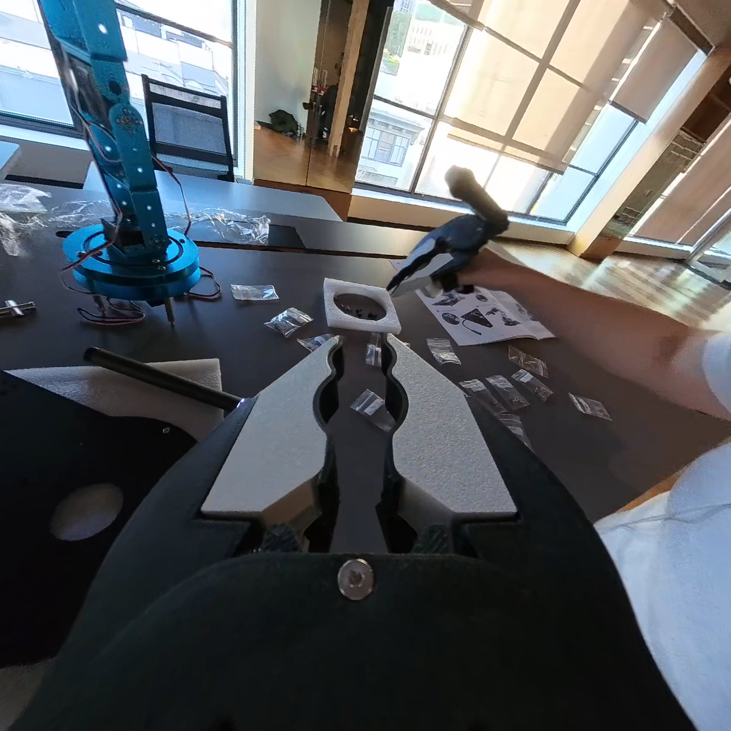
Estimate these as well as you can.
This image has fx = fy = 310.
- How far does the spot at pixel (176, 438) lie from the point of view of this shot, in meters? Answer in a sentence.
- It's 0.27 m away.
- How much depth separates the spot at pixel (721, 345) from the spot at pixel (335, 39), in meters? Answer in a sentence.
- The spot at pixel (335, 39) is farther by 2.00 m.
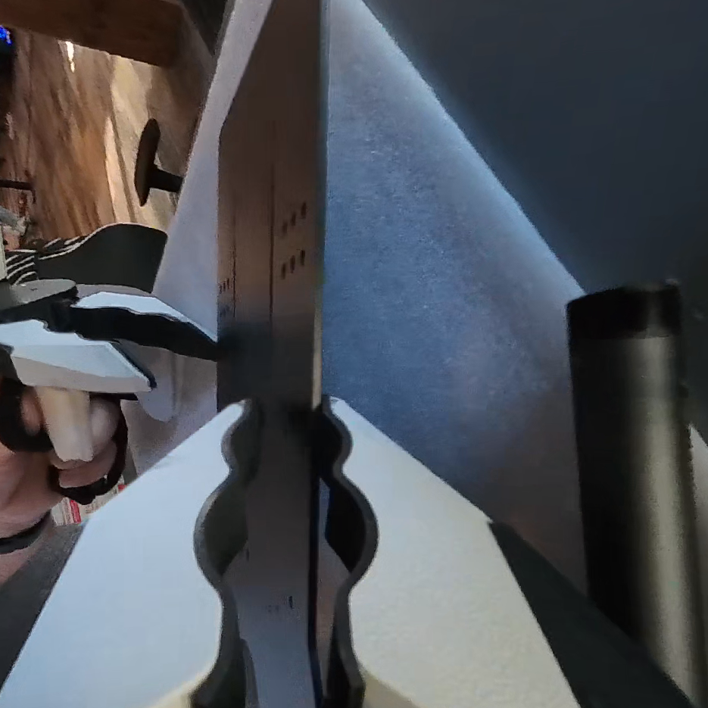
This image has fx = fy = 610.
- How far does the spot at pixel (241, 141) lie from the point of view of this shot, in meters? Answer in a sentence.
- It's 0.20 m away.
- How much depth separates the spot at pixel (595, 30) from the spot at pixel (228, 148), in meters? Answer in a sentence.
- The spot at pixel (228, 148) is farther by 0.09 m.
